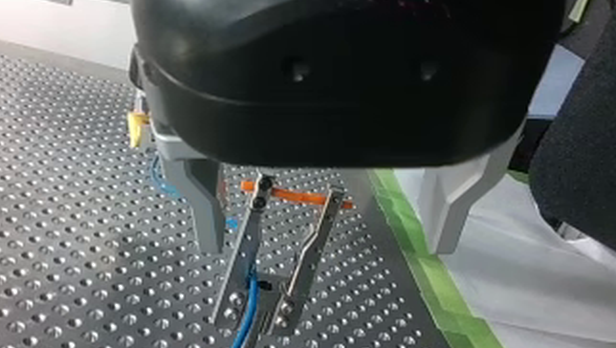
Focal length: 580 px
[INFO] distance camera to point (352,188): 66 cm
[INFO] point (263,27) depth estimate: 8 cm
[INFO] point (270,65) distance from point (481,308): 47 cm
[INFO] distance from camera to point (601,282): 68 cm
